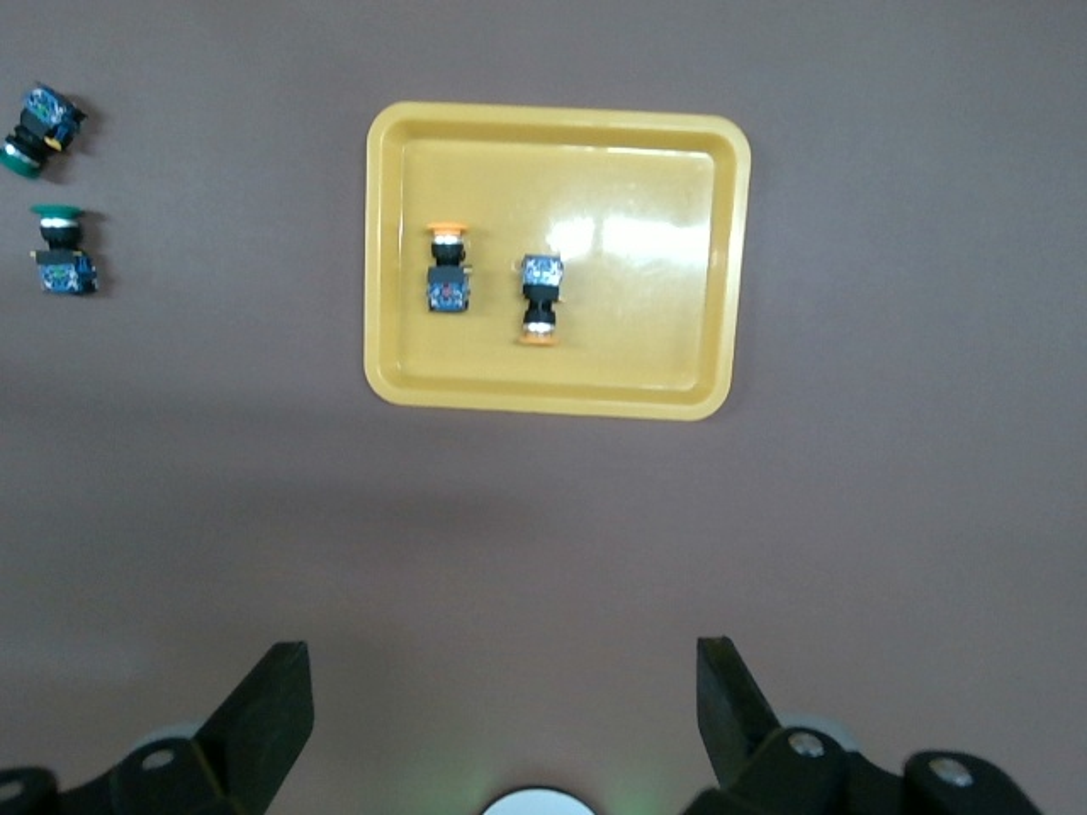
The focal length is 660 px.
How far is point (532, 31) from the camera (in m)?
0.577
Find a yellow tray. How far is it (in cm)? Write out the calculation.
Location: (388, 255)
Opposite edges: (365, 251), (740, 270)
Size in the image = sqrt((740 - 365)^2 + (270 - 251)^2) = 375 px
Real size: about 33.2 cm
Distance = focal length * real size / size in the image = 660 * 33.2 / 375 = 58.4 cm
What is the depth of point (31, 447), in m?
0.652
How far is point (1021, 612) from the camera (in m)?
0.640
